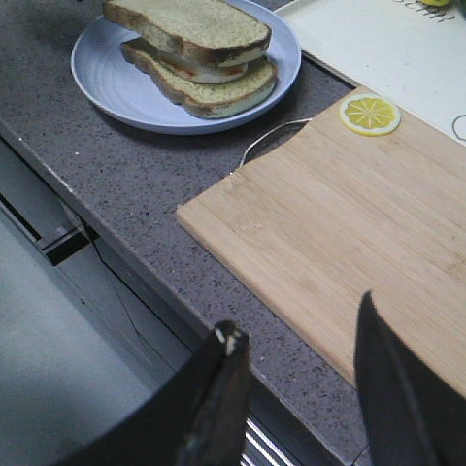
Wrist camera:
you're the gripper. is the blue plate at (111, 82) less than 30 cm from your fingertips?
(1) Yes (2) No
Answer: 2
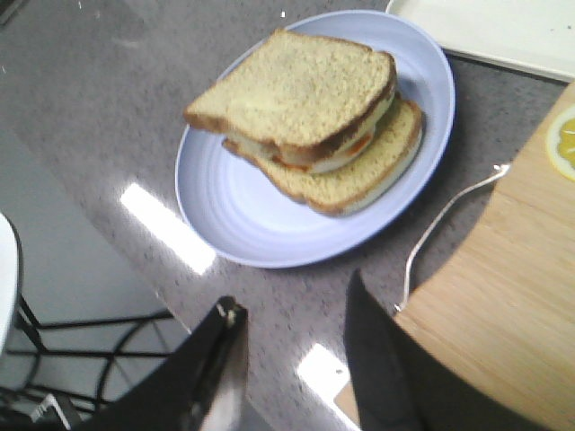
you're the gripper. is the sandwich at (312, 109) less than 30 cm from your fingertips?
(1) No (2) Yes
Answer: 2
